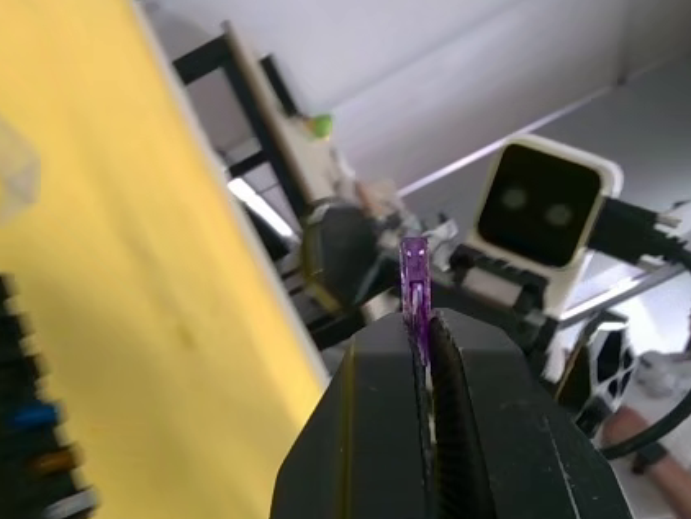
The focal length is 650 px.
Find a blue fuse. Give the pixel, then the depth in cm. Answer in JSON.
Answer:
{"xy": [33, 416], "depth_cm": 19.0}

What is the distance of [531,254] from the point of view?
0.792 feet

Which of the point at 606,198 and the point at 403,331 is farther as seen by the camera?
the point at 606,198

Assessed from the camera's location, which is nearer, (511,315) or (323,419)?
(323,419)

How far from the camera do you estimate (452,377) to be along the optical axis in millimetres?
77

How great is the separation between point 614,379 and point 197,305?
287mm

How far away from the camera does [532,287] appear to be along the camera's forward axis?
234 millimetres

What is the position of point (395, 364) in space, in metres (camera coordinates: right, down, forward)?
(0.006, 0.012, 0.075)

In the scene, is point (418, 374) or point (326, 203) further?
point (326, 203)

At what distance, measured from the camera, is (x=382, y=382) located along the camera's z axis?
2.83 inches

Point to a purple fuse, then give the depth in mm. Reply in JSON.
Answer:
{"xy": [411, 267], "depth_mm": 102}

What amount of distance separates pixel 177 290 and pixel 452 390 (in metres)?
0.371

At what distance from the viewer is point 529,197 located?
24.2 cm

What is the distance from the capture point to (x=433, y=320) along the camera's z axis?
9.3 cm

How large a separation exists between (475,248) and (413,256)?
0.152m

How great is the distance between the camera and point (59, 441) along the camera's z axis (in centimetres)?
19.8

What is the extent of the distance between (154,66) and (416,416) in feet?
2.196

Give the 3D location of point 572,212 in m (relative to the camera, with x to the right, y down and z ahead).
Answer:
(0.083, -0.017, 0.234)

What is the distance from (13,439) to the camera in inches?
7.06
